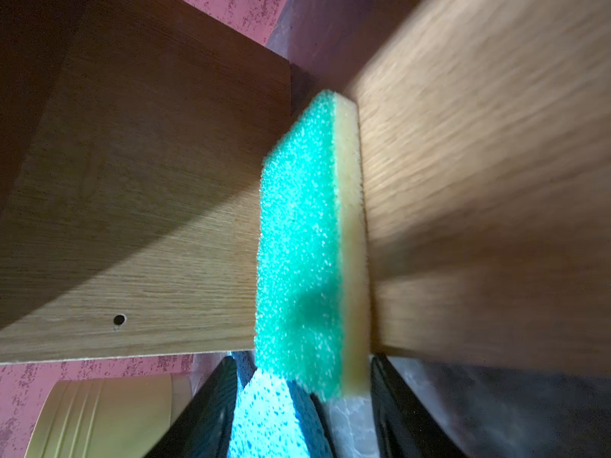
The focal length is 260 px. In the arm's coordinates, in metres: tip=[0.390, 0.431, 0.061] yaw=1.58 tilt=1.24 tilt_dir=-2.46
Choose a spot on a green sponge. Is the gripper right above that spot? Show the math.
Green sponge: pixel (311, 341)
Where the gripper would land: (314, 368)
Gap right in the picture ≈ -0.002 m
Gap up in the picture ≈ 0.009 m
Picture right, in the arm's axes = (cos(yaw), sin(yaw)) = (cos(1.58), sin(1.58)) = (-0.009, 1.000)
Picture up, in the arm's axes = (-sin(yaw), cos(yaw)) = (-1.000, -0.009)
Move = gap right · picture right + gap up · picture up = -0.002 · (-0.009, 1.000) + 0.009 · (-1.000, -0.009) = (-0.009, -0.002) m
Target = tip + move = (0.390, 0.431) + (-0.009, -0.002) = (0.381, 0.429) m
Length of the move = √((-0.009)² + (-0.002)²) = 0.009 m
Lined up (within 0.02 m)? 0.009 < 0.02, so yes
